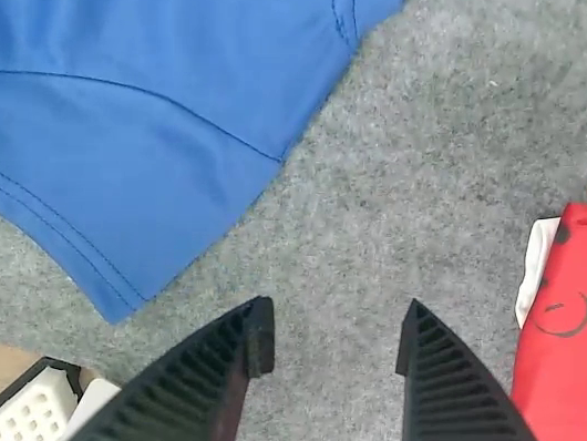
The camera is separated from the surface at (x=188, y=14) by 0.206 m.
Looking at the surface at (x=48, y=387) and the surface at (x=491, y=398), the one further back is the surface at (x=48, y=387).
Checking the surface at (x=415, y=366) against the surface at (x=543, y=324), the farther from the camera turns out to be the surface at (x=543, y=324).
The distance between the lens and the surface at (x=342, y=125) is 0.221 m.
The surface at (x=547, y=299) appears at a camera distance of 0.223 m.
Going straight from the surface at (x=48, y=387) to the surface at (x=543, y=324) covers 0.237 m.
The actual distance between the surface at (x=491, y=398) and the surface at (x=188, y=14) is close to 0.181 m.
